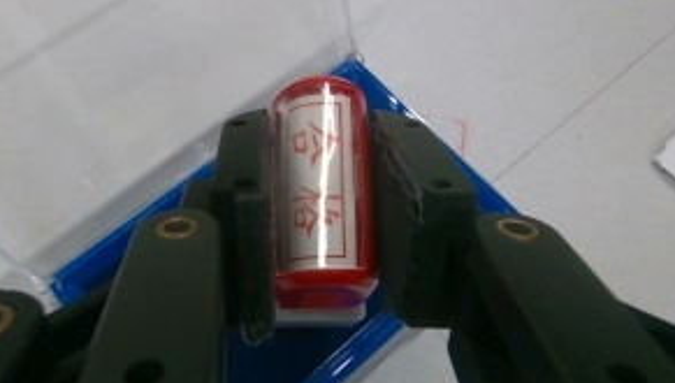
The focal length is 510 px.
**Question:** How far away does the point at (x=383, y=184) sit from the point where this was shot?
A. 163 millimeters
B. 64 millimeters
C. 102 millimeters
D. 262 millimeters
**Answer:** C. 102 millimeters

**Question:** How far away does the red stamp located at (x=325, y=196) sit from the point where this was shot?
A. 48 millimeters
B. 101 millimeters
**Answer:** B. 101 millimeters

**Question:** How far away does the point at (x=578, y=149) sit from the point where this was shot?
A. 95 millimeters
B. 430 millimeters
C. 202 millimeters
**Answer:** C. 202 millimeters

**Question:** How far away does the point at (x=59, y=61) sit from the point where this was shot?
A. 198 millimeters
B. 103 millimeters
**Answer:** A. 198 millimeters

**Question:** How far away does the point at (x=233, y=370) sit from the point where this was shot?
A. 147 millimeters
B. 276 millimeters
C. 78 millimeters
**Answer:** A. 147 millimeters

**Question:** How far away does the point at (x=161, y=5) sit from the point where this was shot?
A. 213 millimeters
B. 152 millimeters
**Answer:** A. 213 millimeters

